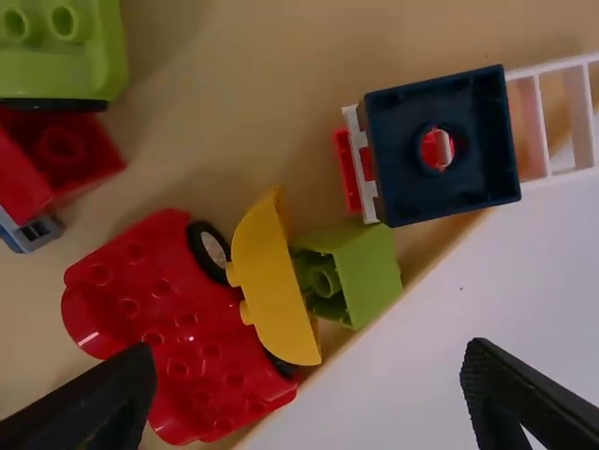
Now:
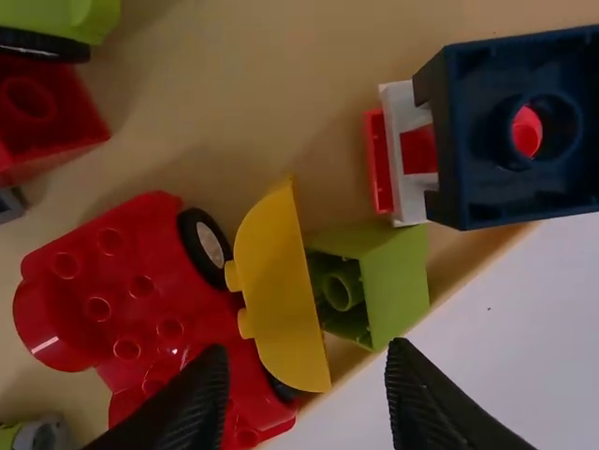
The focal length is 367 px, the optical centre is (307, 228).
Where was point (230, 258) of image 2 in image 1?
[229, 260]
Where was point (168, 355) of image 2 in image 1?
[185, 343]
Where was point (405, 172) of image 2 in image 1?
[366, 179]
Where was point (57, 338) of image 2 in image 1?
[97, 333]
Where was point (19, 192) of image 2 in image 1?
[56, 217]
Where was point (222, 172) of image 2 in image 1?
[220, 188]
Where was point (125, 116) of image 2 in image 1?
[137, 148]
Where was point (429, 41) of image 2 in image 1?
[384, 65]
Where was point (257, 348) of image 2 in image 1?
[257, 332]
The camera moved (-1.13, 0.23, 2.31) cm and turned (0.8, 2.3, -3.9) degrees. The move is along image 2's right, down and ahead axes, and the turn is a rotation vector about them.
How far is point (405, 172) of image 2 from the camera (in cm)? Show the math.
Match in image 1: (366, 179)
Lens distortion: small
Corrected for the turn = (366, 179) rotated by (-0.8, -2.3, 3.9) degrees = (354, 188)
Shift in x = 354 - 405 = -51 px
Pixels from centre = 354 - 307 = 47 px
Depth = (focal length * move right - pixels from centre * move ahead) / shift = (367 * (-1.13) - 47 * 2.31) / (-51) = (-414.71 - 108.57) / (-51) = -523.28 / (-51) = 10.3 cm
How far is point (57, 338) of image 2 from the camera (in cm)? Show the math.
Match in image 1: (97, 333)
Lens distortion: small
Corrected for the turn = (97, 333) rotated by (-0.8, -2.3, 3.9) degrees = (69, 326)
Shift in x = 69 - 57 = 12 px
Pixels from centre = 69 - 307 = -238 px
Depth = (focal length * move right - pixels from centre * move ahead) / shift = (367 * (-1.13) - (-238) * 2.31) / 12 = (-414.71 - (-549.78)) / 12 = 135.07 / 12 = 11.3 cm
